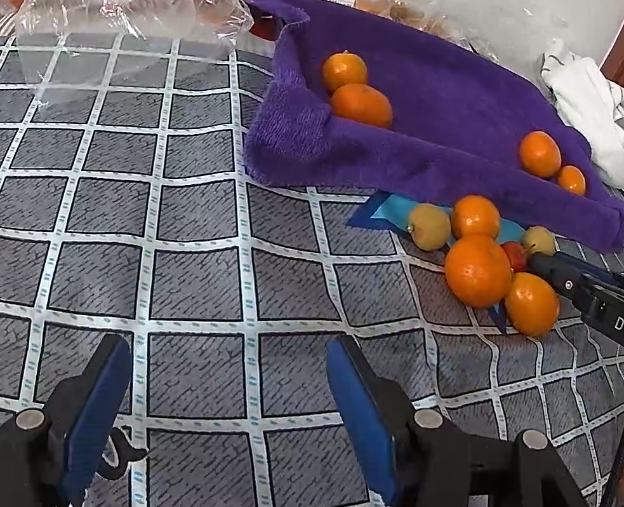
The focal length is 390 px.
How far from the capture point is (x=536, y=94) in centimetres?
39.1

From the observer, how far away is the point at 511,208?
0.255 meters

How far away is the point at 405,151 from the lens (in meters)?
0.206

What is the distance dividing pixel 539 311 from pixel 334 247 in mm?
124

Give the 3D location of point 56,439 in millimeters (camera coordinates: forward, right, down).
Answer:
(59, -48, 38)

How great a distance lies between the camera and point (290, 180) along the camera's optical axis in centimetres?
20.1

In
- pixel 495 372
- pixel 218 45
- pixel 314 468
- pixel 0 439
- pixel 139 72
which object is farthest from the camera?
pixel 218 45

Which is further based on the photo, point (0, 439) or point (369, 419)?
point (369, 419)

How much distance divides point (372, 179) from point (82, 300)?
0.530ft

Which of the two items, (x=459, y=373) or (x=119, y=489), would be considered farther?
(x=459, y=373)

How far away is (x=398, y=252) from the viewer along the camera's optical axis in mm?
202

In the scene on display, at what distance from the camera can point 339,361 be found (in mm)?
104

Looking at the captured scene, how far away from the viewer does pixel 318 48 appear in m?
0.306

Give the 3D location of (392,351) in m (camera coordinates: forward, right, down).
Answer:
(0.169, 0.037, 0.043)

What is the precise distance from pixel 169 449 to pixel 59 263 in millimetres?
89

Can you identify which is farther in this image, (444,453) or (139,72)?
(139,72)

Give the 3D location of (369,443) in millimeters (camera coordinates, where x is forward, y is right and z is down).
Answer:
(80, 14, 42)

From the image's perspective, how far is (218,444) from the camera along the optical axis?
0.124 meters

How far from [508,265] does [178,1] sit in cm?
29.1

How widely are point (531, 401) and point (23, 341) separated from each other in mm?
245

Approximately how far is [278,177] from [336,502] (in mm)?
152

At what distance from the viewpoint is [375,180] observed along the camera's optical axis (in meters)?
0.219

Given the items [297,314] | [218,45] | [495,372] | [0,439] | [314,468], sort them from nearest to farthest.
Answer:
[0,439]
[314,468]
[297,314]
[495,372]
[218,45]
